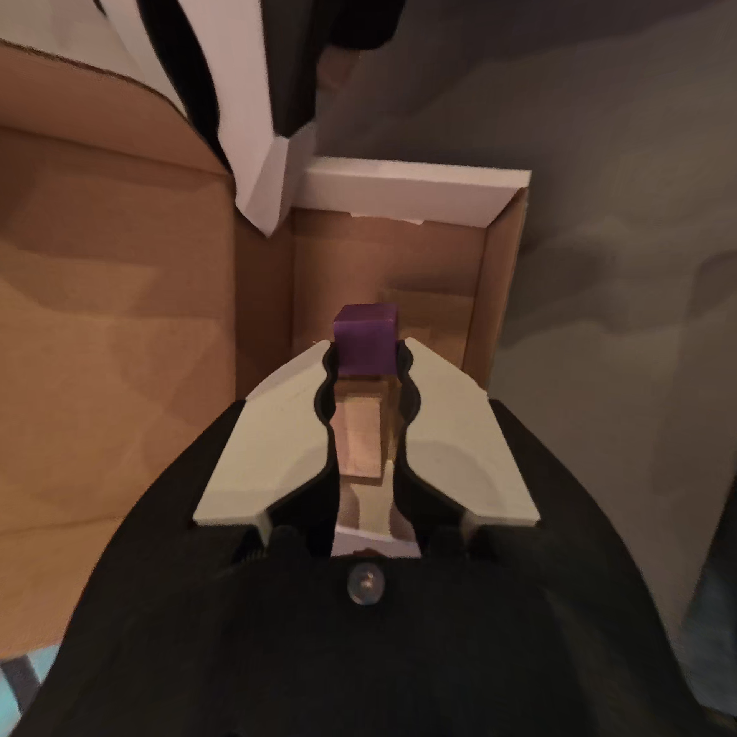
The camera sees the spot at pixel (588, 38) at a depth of 13 cm.
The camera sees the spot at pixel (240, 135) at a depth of 9 cm.
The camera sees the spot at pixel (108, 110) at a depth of 8 cm.
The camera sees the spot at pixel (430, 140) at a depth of 15 cm.
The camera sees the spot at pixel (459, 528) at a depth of 6 cm.
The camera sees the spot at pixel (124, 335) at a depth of 12 cm.
